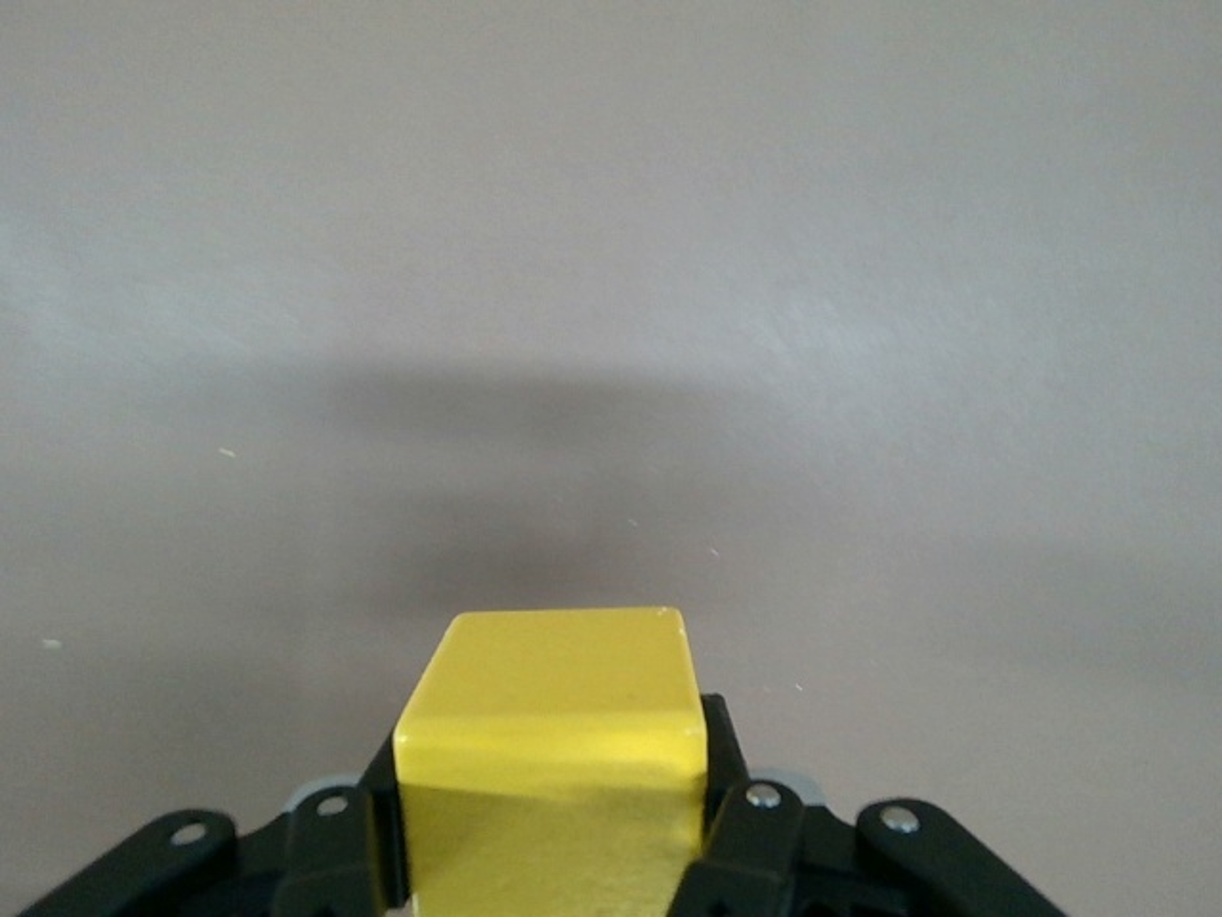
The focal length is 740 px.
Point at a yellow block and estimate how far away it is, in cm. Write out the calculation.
Position in the image: (548, 734)
Edges: (396, 762), (705, 762)
Size in the image = 705 - 396 = 309 px
True size ~ 5.2 cm
Distance from the camera = focal length * true size / size in the image = 740 * 5.2 / 309 = 12.5 cm
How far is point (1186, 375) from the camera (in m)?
0.333
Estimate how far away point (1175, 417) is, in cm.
33.6
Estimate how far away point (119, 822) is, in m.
0.412
